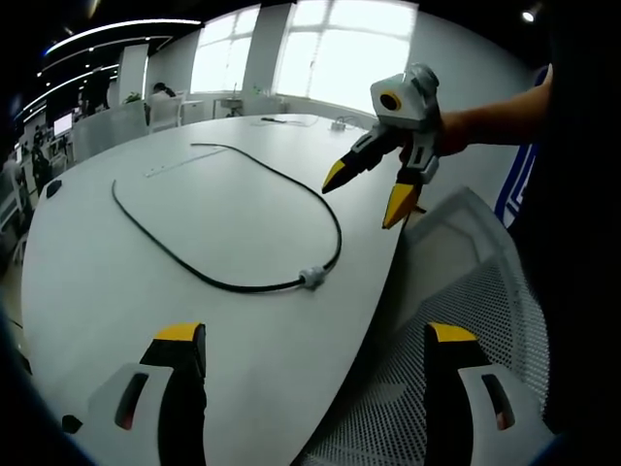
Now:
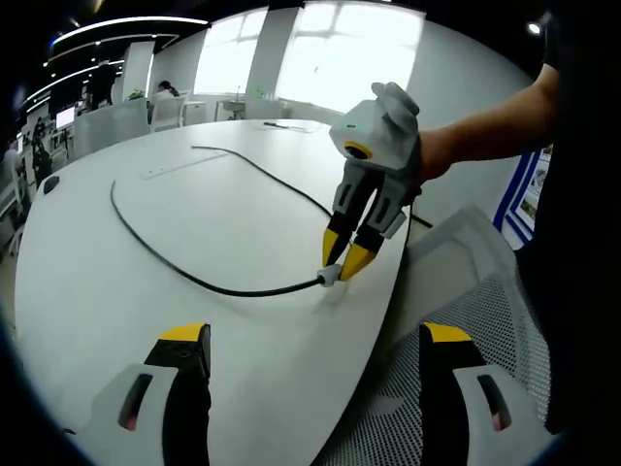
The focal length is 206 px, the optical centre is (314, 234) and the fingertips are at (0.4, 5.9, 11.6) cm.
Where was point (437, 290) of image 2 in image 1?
[435, 274]
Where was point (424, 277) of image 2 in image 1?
[422, 260]
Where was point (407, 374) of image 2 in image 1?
[407, 360]
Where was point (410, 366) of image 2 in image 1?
[412, 353]
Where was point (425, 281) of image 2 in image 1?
[423, 265]
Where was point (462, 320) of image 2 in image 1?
[461, 305]
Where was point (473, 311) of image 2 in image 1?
[472, 295]
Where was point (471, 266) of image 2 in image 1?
[471, 249]
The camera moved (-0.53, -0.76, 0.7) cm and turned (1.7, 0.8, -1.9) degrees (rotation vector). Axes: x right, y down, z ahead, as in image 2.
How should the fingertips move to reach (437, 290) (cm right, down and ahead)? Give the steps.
In image 1: (435, 274)
Lens distortion: too large to triangulate
Depth by eye ≈ 25.9 cm
Right of the camera ≈ 18.3 cm
Down from the camera ≈ 8.4 cm
From the fingertips = (right, down, depth) - fingertips = (18.3, 8.4, 25.9) - (0.4, 5.9, 11.6) = (17.9, 2.5, 14.3) cm
Between the fingers? no
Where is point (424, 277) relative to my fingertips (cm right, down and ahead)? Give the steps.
In image 1: (422, 260)
Lens distortion: too large to triangulate
Depth by eye ≈ 30.5 cm
Right of the camera ≈ 18.6 cm
Down from the camera ≈ 7.2 cm
From the fingertips = (right, down, depth) - fingertips = (18.6, 7.2, 30.5) - (0.4, 5.9, 11.6) = (18.2, 1.3, 18.9) cm
Between the fingers? no
